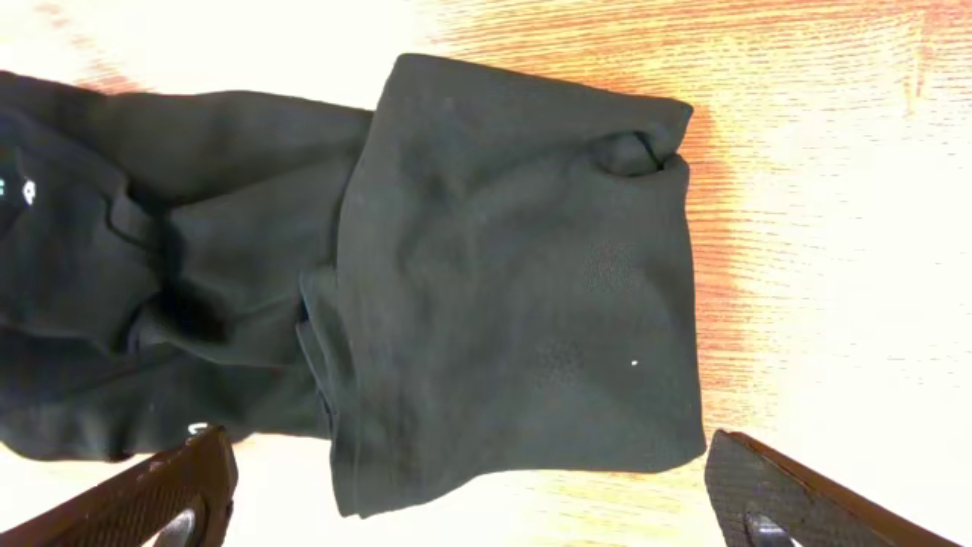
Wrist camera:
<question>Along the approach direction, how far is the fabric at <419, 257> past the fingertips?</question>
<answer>10.6 cm</answer>
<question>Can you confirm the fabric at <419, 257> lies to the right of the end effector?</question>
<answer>nope</answer>
